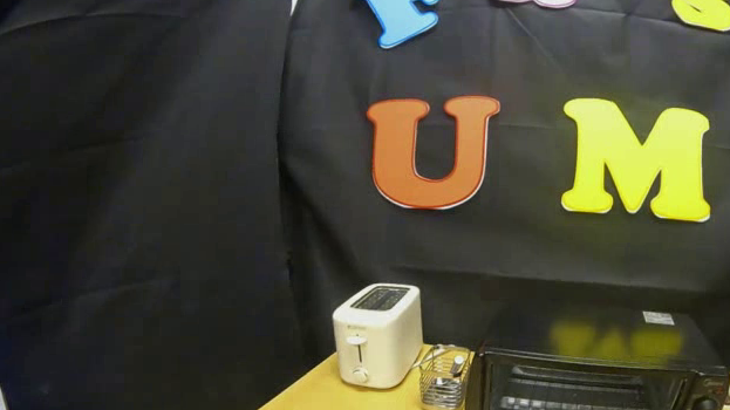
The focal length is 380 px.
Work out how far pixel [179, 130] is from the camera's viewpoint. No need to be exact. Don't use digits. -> seventy-two centimetres
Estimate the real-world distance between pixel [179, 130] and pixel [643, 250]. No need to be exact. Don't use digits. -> one hundred centimetres
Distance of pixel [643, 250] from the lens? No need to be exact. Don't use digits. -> fifty-nine centimetres
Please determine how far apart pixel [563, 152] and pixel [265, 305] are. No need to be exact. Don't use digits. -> seventy-eight centimetres
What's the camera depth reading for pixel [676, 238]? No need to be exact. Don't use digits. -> fifty-five centimetres
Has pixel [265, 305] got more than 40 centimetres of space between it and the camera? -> yes
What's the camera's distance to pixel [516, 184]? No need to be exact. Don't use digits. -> seventy-three centimetres
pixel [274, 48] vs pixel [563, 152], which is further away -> pixel [274, 48]
